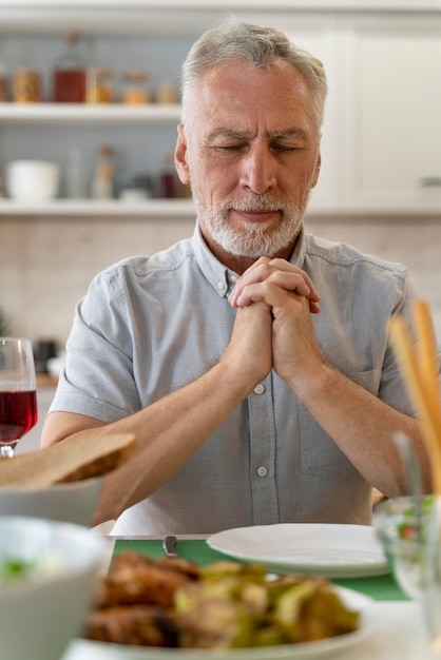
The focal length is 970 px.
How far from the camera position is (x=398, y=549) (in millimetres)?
726

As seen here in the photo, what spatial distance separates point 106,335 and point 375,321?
1.65 ft

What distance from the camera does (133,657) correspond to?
665 mm

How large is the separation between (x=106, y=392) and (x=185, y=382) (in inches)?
5.8

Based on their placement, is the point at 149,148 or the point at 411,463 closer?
the point at 411,463

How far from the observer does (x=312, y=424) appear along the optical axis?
1714mm

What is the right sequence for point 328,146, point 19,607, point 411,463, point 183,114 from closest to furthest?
point 19,607, point 411,463, point 183,114, point 328,146

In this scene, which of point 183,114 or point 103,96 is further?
point 103,96

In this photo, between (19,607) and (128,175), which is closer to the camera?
(19,607)

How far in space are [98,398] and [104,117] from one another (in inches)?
90.8

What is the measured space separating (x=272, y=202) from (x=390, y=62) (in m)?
2.25

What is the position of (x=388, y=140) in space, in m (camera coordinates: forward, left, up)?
(3.76, -0.65, 0.74)

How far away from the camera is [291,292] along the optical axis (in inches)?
63.4

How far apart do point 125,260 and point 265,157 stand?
1.10ft

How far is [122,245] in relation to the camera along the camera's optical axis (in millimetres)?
4008

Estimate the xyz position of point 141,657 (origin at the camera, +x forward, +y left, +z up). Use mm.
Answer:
(659, 54, -223)

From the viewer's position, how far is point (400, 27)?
148 inches

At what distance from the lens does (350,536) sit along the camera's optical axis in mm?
1176

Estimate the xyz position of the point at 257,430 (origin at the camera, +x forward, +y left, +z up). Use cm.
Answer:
(169, -7, -18)

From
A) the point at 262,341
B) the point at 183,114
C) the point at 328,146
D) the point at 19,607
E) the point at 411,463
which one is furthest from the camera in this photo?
the point at 328,146

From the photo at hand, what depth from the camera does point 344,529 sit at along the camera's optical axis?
1195mm

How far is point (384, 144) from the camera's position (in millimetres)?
3760

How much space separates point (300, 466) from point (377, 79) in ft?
8.00
